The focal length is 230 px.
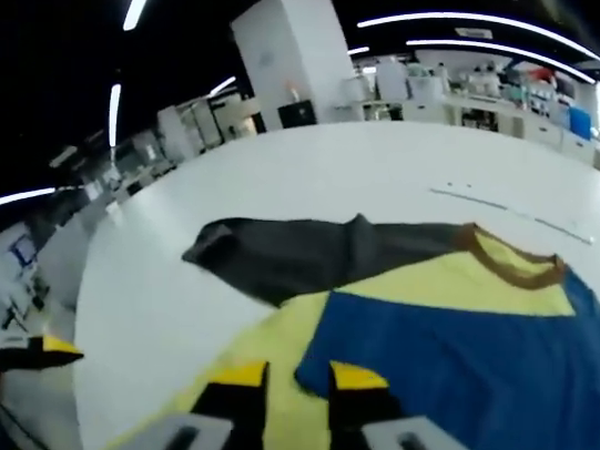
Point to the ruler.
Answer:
(497, 205)

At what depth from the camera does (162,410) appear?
4.83 inches

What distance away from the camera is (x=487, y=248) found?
182mm

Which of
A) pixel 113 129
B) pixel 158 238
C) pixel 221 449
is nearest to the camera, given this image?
pixel 221 449

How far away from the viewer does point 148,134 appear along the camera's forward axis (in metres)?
4.102

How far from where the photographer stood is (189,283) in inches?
10.70

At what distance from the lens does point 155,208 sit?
670 millimetres

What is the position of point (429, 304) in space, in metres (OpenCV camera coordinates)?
(0.104, 0.060, 0.158)

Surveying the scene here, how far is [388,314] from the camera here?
161 millimetres

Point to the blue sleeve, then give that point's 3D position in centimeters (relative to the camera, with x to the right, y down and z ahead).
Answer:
[473, 361], at (11.8, 8.6, 10.4)

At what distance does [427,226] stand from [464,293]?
3.97 inches

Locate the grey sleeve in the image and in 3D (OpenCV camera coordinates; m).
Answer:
(284,252), at (-0.018, 0.031, 0.266)

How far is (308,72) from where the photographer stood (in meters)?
2.241

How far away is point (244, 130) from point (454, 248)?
533.6 centimetres

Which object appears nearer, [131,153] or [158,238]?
[158,238]

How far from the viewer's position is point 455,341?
122mm

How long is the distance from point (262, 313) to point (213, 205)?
35.0 centimetres

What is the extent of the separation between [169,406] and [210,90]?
5699 millimetres

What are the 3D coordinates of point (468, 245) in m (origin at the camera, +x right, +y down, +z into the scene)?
(0.175, 0.015, 0.196)

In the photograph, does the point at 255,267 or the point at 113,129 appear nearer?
the point at 255,267
